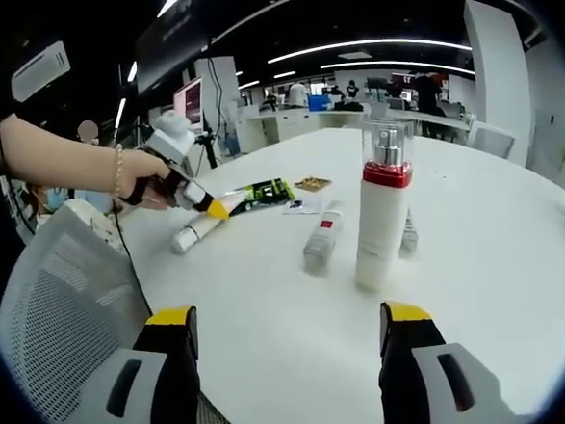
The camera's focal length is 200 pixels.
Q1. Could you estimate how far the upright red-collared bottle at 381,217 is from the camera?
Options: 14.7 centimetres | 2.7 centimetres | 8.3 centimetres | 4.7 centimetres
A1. 14.7 centimetres

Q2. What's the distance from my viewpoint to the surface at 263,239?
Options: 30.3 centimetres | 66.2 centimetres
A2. 30.3 centimetres

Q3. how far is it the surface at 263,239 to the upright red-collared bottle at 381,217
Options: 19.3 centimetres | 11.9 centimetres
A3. 19.3 centimetres

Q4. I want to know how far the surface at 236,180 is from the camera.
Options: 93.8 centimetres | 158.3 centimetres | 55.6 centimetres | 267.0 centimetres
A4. 55.6 centimetres

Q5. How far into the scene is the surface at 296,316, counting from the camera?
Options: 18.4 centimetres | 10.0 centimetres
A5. 18.4 centimetres

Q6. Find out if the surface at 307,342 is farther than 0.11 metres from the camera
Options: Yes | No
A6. Yes

